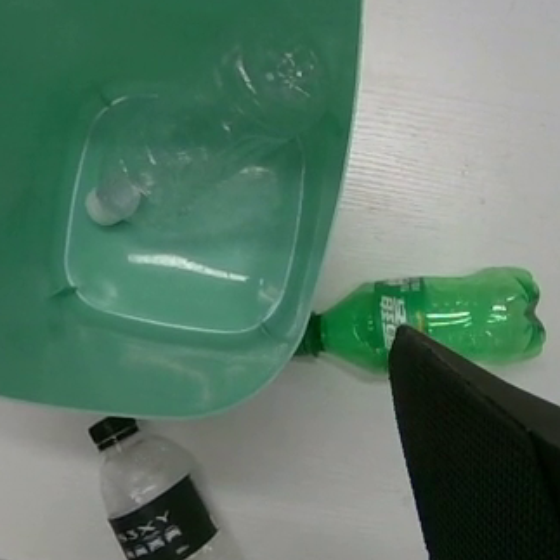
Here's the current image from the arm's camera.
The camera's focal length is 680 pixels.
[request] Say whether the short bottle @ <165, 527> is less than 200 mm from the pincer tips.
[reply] no
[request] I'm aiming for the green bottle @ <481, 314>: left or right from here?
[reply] right
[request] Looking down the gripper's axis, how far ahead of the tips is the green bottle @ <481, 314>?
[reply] ~6.0 in
